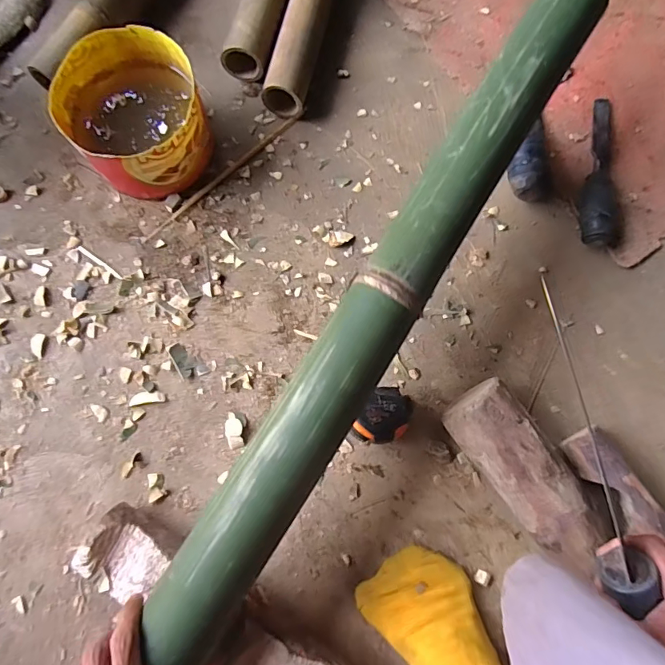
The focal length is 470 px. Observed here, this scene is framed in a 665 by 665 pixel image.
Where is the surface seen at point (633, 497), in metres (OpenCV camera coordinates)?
(0.285, 0.157, 0.449)

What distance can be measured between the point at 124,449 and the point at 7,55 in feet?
1.638

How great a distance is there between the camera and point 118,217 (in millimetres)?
553

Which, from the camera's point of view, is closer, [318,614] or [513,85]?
[513,85]

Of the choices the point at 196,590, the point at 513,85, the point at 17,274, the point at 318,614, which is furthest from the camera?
the point at 17,274

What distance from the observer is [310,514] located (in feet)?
1.626

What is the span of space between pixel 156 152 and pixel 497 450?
444mm

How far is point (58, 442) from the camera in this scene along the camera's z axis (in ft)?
1.643

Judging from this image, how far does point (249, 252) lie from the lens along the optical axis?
55.1 centimetres

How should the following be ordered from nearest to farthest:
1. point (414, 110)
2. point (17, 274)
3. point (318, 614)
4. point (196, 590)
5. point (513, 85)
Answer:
point (196, 590)
point (513, 85)
point (318, 614)
point (17, 274)
point (414, 110)

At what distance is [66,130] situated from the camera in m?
0.506

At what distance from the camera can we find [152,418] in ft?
1.678

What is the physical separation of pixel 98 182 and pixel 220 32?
0.248m

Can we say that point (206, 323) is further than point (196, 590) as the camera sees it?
Yes

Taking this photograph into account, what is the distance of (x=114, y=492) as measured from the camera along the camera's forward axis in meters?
0.495

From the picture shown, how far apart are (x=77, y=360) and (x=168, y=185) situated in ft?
0.717

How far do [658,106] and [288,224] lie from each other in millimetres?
477

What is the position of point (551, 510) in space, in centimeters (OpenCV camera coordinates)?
(20.3, 16.5, 43.9)

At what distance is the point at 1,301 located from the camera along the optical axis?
519mm

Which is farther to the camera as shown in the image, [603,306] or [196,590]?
[603,306]

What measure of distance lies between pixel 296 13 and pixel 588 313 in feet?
1.589

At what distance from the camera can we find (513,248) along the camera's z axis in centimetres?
55.8

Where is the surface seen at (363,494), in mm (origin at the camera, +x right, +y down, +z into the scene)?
(33, 171, 501)
